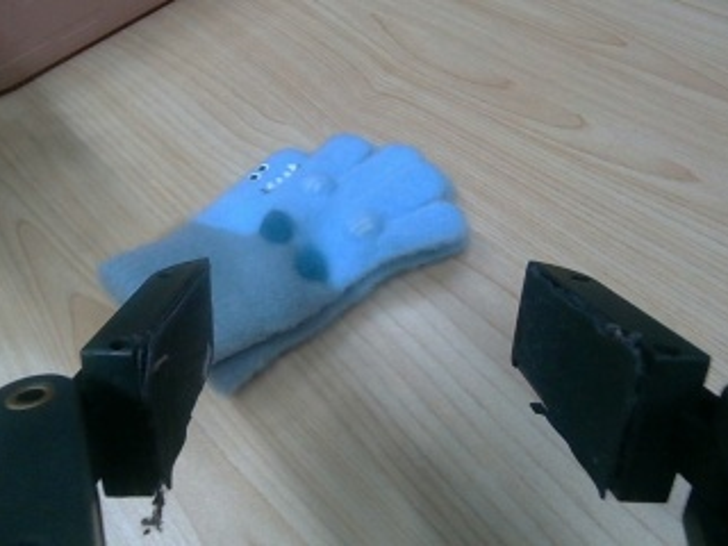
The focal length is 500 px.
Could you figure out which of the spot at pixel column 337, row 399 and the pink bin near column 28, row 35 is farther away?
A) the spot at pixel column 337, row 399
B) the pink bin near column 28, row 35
B
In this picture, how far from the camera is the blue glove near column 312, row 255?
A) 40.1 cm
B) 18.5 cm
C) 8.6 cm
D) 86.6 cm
B
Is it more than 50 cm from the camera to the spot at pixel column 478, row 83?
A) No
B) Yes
A
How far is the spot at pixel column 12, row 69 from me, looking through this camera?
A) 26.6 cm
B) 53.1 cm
A
